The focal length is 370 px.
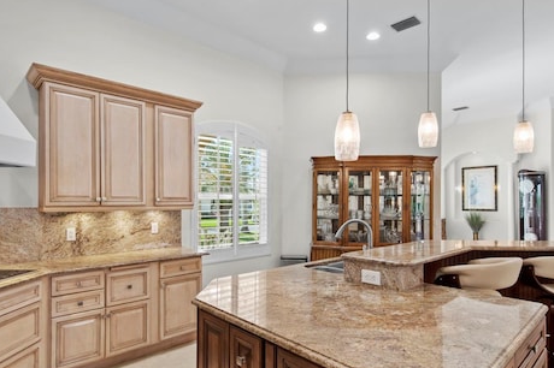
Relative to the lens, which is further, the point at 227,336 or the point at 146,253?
the point at 146,253

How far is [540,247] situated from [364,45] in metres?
3.25

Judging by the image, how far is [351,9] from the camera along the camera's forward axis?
4236 mm

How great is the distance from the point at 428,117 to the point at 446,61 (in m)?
2.53

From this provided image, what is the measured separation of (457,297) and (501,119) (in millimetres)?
7880

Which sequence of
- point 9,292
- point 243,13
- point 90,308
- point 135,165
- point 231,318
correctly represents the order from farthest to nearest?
point 243,13, point 135,165, point 90,308, point 9,292, point 231,318

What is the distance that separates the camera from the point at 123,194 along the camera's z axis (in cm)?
352

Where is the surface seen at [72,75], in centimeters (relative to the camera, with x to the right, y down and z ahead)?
(-171, -91, 322)

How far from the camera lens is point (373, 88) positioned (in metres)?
5.49

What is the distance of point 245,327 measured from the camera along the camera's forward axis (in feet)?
5.07

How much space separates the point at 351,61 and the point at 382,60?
0.44 meters

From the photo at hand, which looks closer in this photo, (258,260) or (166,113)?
(166,113)

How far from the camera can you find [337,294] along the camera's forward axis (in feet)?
6.63

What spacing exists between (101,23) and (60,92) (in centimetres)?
104

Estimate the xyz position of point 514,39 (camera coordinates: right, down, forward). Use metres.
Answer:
(3.03, -1.83, 4.91)

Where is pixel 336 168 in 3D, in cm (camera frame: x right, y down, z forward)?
(81, -19, 513)

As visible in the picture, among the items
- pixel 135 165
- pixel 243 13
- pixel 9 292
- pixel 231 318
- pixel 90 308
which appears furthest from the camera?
pixel 243 13

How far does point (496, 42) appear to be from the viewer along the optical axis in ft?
16.5

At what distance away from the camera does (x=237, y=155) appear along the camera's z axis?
15.7 feet

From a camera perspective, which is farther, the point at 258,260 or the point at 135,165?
the point at 258,260

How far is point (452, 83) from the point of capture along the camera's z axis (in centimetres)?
654

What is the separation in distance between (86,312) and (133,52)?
2637mm

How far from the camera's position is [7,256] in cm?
310
